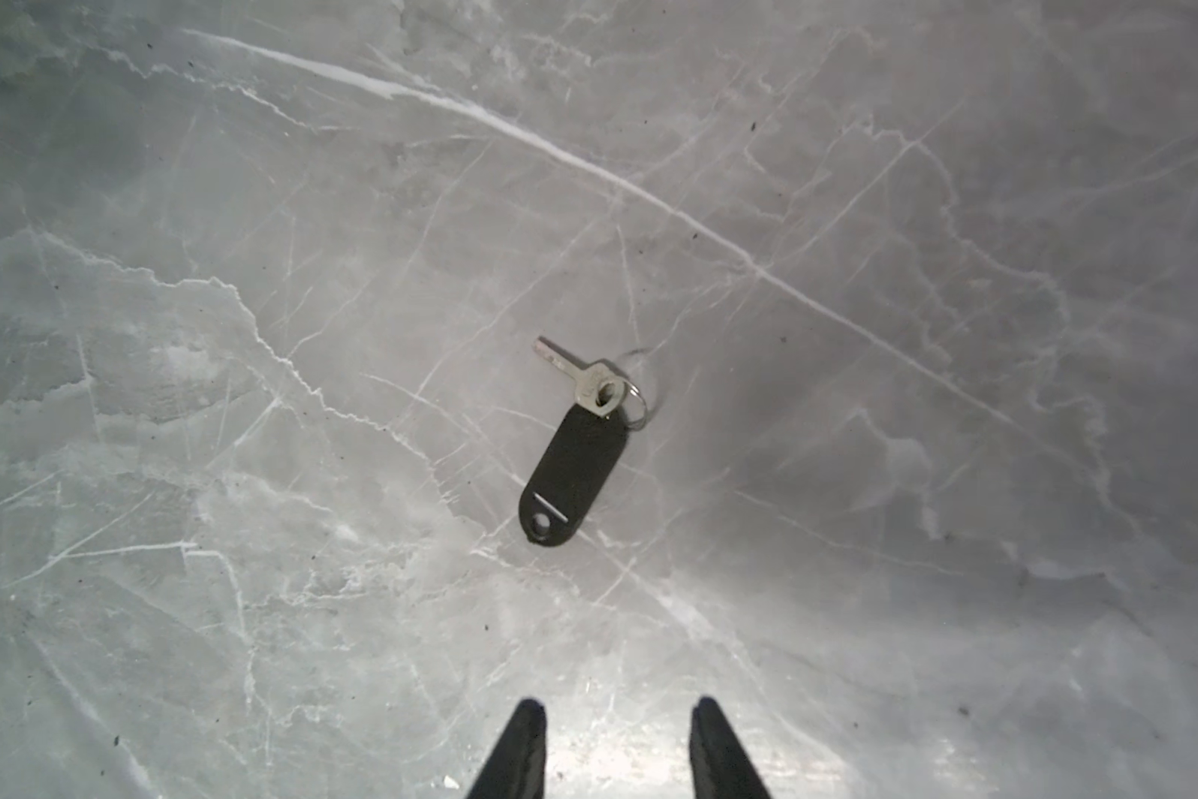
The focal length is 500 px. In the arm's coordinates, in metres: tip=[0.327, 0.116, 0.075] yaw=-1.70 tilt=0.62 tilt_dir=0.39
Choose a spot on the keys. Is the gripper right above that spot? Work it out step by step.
Keys: at (573, 468)
Spot straight below the gripper: (608, 724)
Gap right in the image ≈ -0.031 m
Gap up in the image ≈ 0.044 m
Image right, in the arm's axes = (cos(yaw), sin(yaw)) = (cos(-1.70), sin(-1.70)) = (-0.129, -0.992)
Image up, in the arm's axes = (-sin(yaw), cos(yaw)) = (0.992, -0.129)
Move = gap right * image right + gap up * image up = -0.031 * (-0.129, -0.992) + 0.044 * (0.992, -0.129) = (0.048, 0.025) m
Target = tip + move = (0.327, 0.116) + (0.048, 0.025) = (0.375, 0.141) m
Distance to move = sqrt(0.048^2 + 0.025^2) = 0.054 m
Lined up (within 0.02 m)? 0.054 >= 0.02, so no
